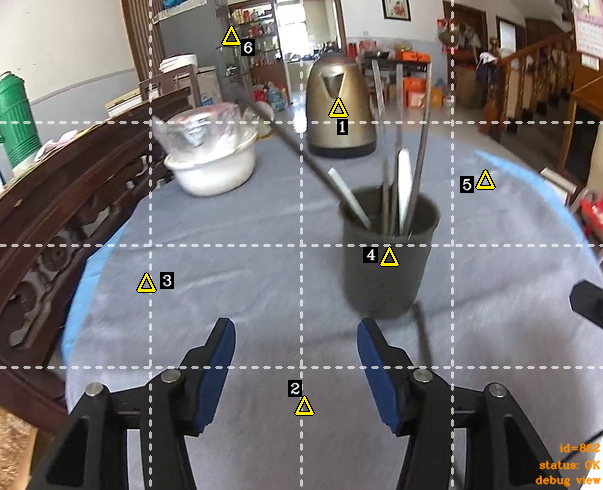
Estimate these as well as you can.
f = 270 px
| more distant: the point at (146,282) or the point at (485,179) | the point at (485,179) |
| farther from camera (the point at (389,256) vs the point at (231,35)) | the point at (231,35) |
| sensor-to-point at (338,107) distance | 484 mm |
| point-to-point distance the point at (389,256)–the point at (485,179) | 406 mm |
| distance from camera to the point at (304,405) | 196 mm |
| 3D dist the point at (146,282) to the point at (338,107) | 463 mm |
